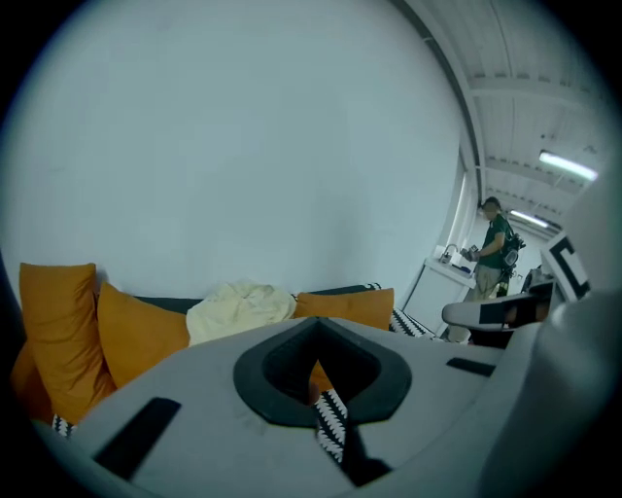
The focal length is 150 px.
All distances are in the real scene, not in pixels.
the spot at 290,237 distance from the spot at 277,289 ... 17.8 cm
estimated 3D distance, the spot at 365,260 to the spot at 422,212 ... 60.3 cm
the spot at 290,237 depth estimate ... 46.3 cm
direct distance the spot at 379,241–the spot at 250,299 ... 63.0 cm
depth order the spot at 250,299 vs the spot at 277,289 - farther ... the spot at 277,289
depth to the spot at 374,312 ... 55.4 cm
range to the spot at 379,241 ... 70.8 cm
